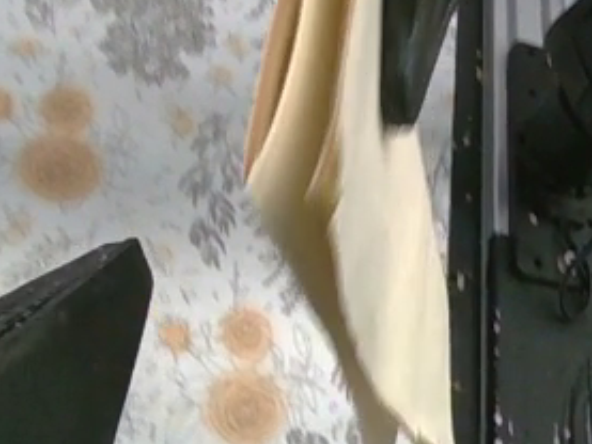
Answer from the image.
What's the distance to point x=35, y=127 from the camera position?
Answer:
54.8cm
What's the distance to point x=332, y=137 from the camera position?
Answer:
10.2cm
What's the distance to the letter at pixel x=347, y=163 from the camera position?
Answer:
11.0cm
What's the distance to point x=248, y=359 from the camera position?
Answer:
50.8cm
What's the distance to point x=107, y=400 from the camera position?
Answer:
13.5cm
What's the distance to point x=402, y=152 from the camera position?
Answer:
17.6cm
